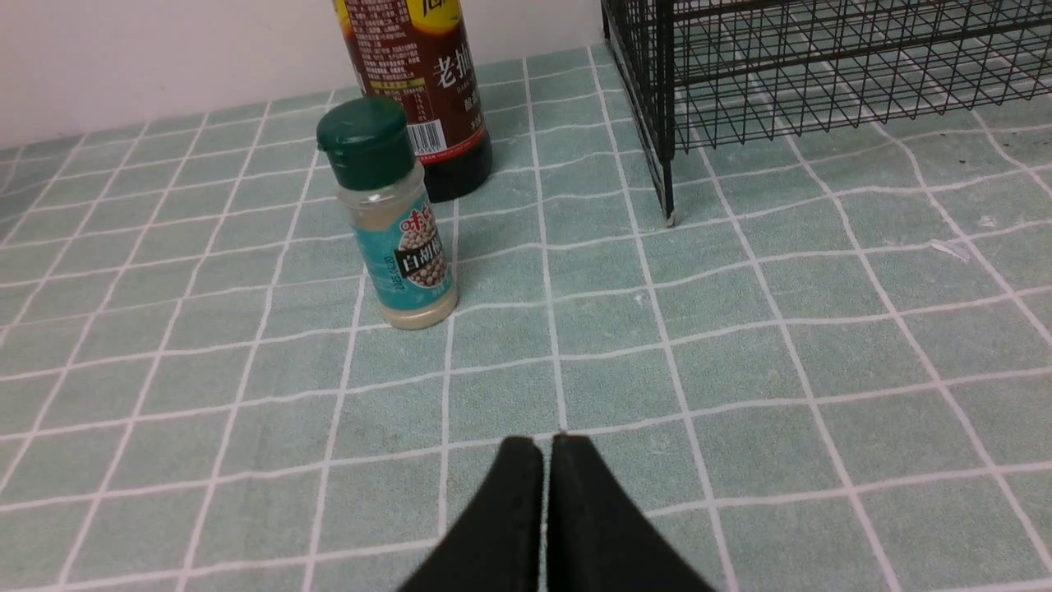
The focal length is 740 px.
Give the true size of the shaker along its longest axis.
A: 3.1 centimeters
B: 19.5 centimeters
C: 10.6 centimeters
D: 5.7 centimeters
C: 10.6 centimeters
How wide is the shaker from the gripper's point of view?
A: 3.4 centimeters
B: 2.0 centimeters
C: 1.2 centimeters
A: 3.4 centimeters
Depth estimate for the shaker, please.
A: 16.5 centimeters
B: 8.8 centimeters
C: 30.9 centimeters
C: 30.9 centimeters
